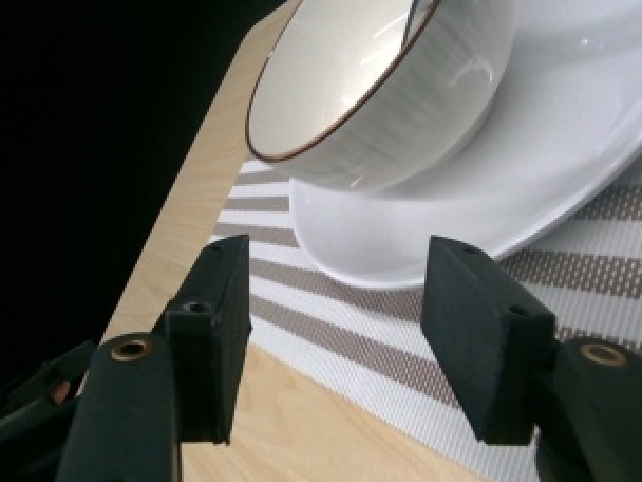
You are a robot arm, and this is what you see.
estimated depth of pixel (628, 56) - 5.8 inches
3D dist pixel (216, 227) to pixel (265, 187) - 2.7 inches
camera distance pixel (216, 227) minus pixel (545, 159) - 8.9 inches
